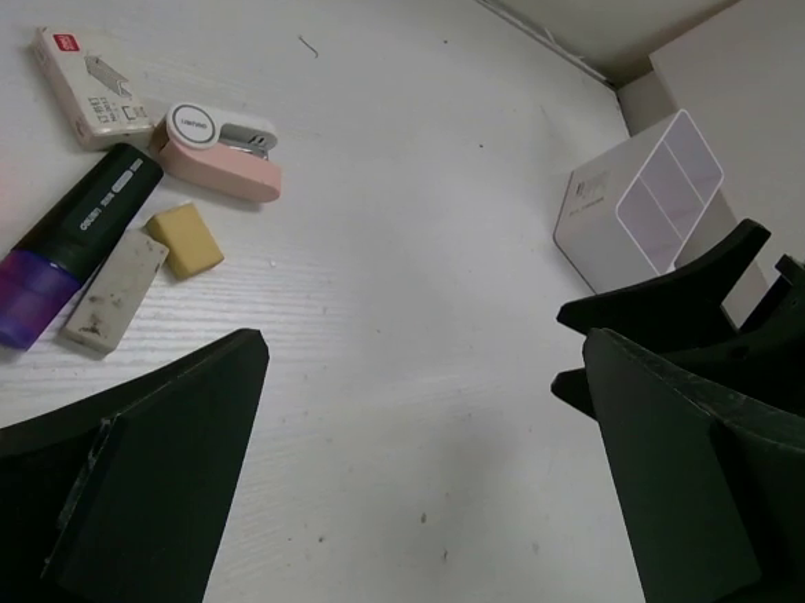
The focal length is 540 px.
Right now, the white tray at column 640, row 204 is 44.5 cm from the gripper tips.
